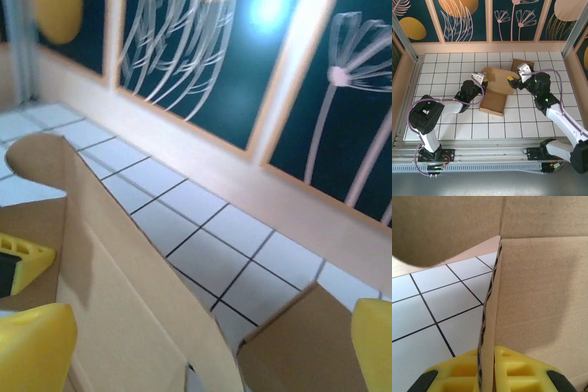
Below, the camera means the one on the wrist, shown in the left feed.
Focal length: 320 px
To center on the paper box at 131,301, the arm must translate left.
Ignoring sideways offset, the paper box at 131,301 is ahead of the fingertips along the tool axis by 7.9 centimetres.
